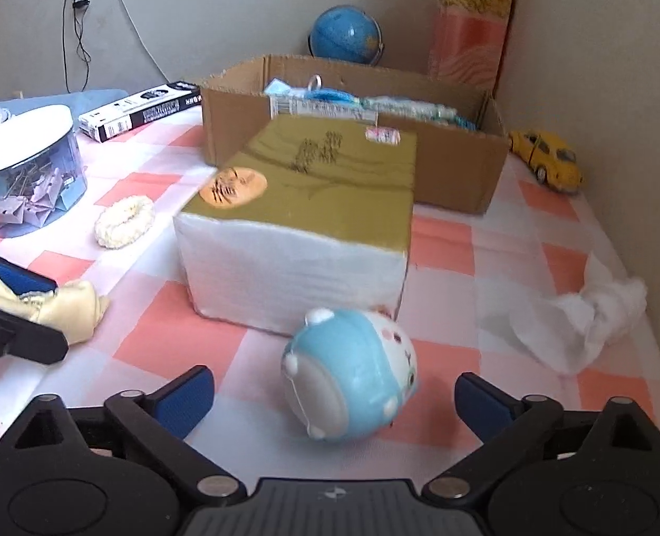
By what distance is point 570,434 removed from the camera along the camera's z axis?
7.2 cm

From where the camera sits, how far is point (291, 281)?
157mm

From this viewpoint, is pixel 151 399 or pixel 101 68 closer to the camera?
pixel 151 399

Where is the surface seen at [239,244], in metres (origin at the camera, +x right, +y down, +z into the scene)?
(-0.035, -0.009, 0.152)

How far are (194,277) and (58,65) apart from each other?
1.801 meters

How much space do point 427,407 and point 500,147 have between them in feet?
0.580

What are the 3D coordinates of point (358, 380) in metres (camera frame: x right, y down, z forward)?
(0.009, 0.035, 0.117)

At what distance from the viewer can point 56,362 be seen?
0.138 meters

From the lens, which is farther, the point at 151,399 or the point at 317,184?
the point at 317,184

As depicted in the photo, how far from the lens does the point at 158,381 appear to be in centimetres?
15.5

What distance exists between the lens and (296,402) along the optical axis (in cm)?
12.7

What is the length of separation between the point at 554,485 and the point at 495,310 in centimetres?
16.1

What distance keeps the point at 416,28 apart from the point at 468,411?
4.035 ft

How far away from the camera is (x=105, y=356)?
0.527 ft

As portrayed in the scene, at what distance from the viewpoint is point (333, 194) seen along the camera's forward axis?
16.3cm

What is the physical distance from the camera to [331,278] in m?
0.152

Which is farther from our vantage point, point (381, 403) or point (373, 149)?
point (373, 149)

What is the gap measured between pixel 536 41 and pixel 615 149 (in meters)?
0.358

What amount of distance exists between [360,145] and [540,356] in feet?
0.478

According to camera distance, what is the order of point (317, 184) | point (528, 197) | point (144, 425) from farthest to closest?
point (528, 197) → point (317, 184) → point (144, 425)

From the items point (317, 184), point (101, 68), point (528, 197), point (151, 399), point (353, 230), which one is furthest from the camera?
point (101, 68)

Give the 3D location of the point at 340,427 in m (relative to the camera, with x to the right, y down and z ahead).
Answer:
(0.003, 0.051, 0.119)

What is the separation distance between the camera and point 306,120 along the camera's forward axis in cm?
23.1
